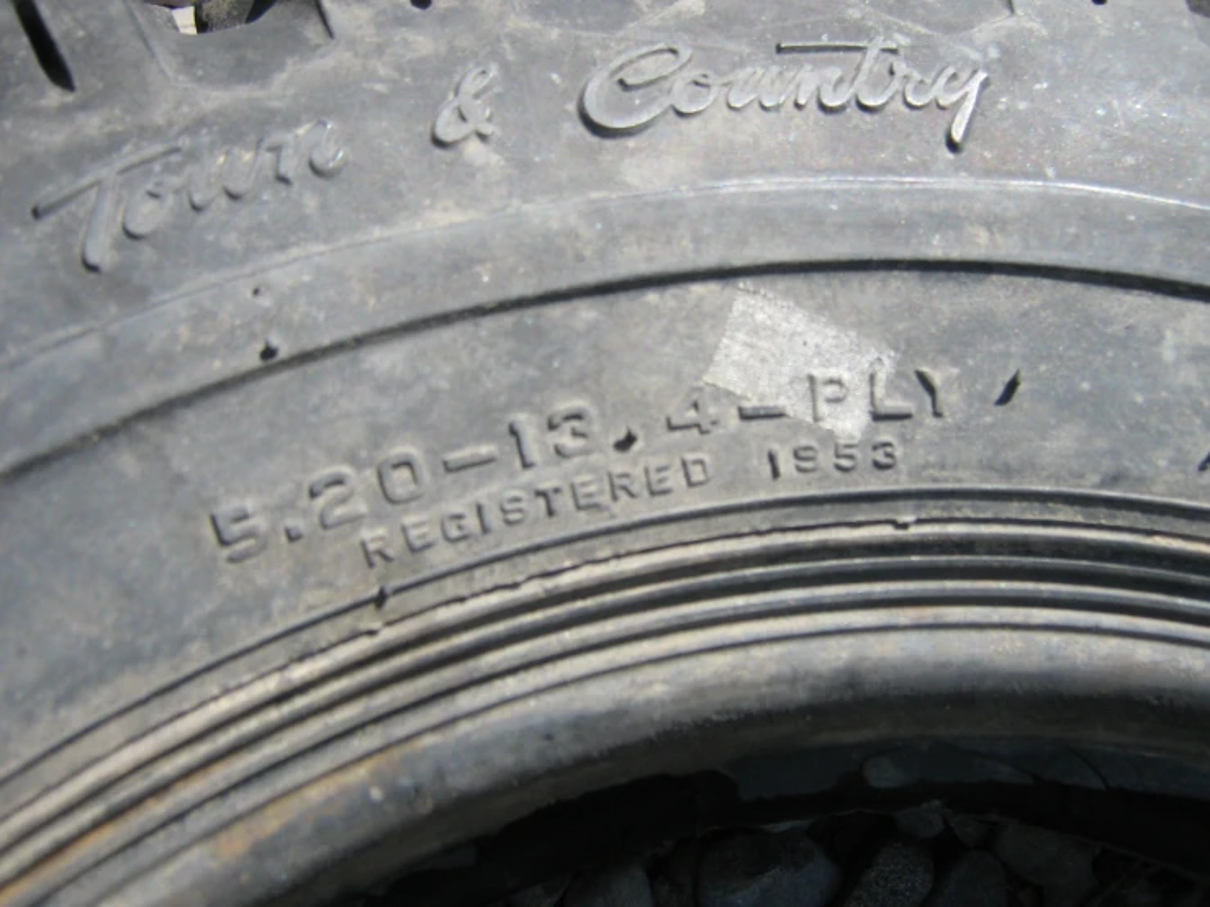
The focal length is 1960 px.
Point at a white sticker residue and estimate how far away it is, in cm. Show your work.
Pixel: (799, 364)
Opposite edges: (724, 333), (876, 397)
Size in the image = √((876 − 724)² + (397 − 333)²) = 165 px
Real size ≈ 2.0 cm
Depth = focal length × real size / size in the image = 1960 × 2.0 / 165 = 23.8 cm
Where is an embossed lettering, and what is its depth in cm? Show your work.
Pixel: (773, 84)
Opposite edges: (583, 90), (986, 81)
Size in the image = √((986 − 583)² + (90 − 81)²) = 403 px
Real size ≈ 5.1 cm
Depth = focal length × real size / size in the image = 1960 × 5.1 / 403 = 24.8 cm
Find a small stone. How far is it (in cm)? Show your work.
Pixel: (1047, 860)
Opposite edges: (994, 839), (1096, 879)
Size in the image = √((1096 − 994)² + (879 − 839)²) = 110 px
Real size ≈ 1.5 cm
Depth = focal length × real size / size in the image = 1960 × 1.5 / 110 = 26.7 cm
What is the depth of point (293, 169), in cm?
23.7
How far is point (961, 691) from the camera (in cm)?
23.8
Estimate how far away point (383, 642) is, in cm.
22.9
